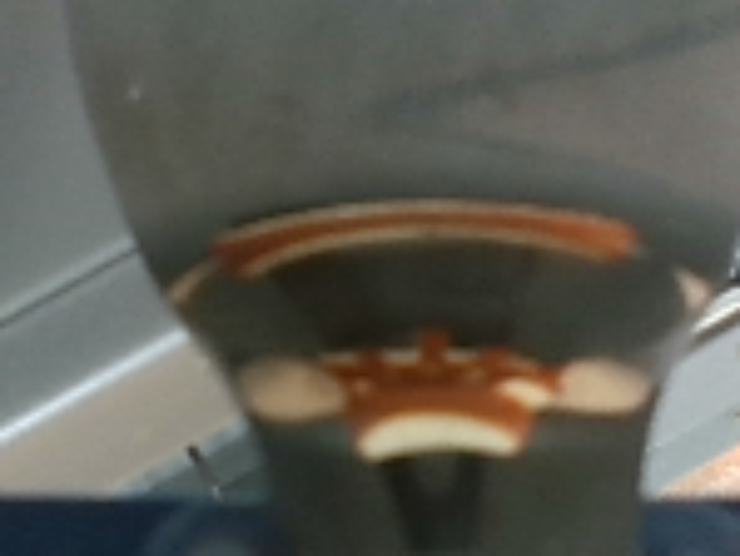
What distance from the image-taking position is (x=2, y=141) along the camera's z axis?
0.422ft

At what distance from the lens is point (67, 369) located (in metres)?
0.133

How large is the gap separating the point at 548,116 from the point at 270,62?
1.8cm

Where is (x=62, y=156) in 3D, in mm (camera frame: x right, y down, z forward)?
(-26, -10, 129)

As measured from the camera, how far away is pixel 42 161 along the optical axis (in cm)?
12.9

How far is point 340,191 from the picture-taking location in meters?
0.097

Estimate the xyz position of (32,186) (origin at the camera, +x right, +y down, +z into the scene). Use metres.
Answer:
(-0.029, -0.008, 0.129)

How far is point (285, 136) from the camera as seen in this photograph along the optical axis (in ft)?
0.321

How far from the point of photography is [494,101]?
9.8cm

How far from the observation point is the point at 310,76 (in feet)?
0.321

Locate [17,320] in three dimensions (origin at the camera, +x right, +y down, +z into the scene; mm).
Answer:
(-31, 4, 131)

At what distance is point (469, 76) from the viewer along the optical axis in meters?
0.098

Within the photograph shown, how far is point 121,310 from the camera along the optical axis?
0.132 metres

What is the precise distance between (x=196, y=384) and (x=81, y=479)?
15 mm

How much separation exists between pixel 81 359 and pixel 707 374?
0.205m
